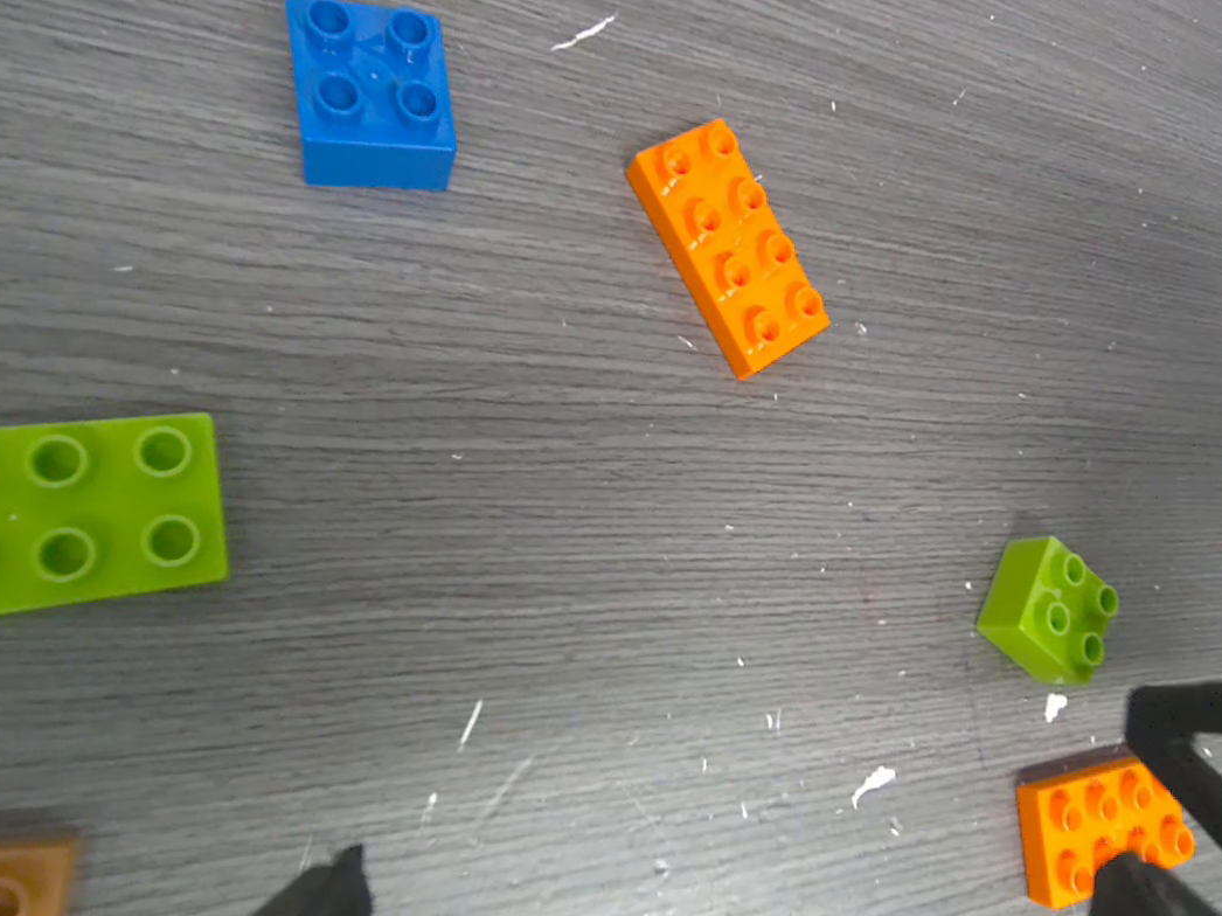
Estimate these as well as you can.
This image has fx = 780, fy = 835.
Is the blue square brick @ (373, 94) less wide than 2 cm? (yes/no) no
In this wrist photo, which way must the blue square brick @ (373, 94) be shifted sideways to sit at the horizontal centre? right
